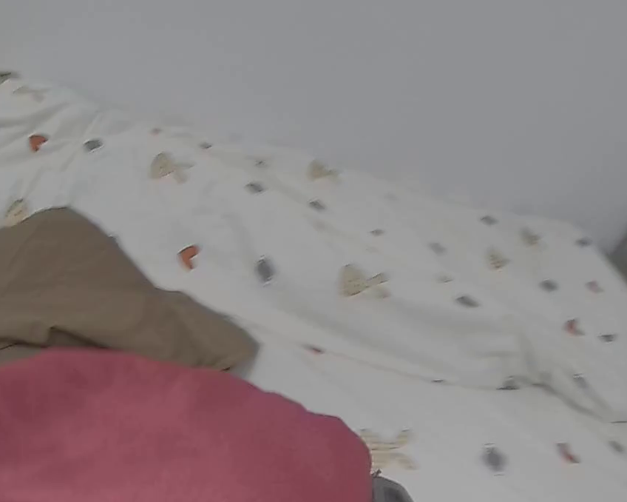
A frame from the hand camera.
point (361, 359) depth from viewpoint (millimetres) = 568
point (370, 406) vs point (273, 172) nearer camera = point (370, 406)
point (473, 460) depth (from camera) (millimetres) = 456
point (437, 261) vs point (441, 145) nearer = point (437, 261)
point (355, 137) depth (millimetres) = 928
